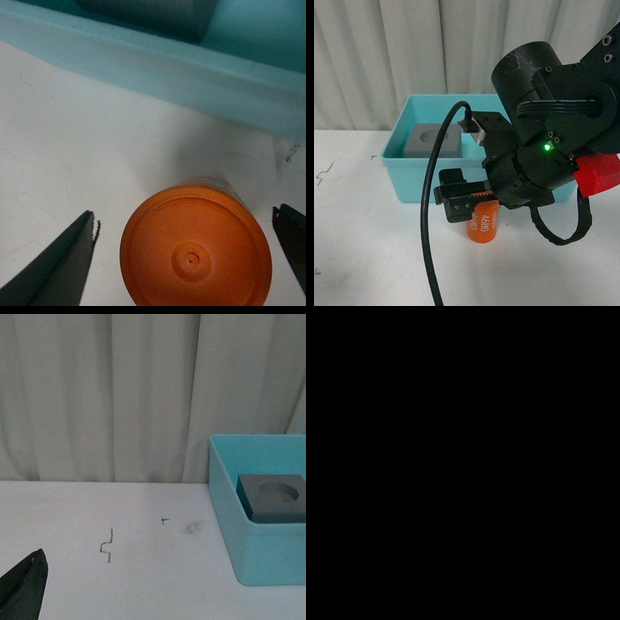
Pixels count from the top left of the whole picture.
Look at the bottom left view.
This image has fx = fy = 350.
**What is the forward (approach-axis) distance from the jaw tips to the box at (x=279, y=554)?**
21.8 centimeters

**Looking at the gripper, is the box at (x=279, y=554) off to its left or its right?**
right

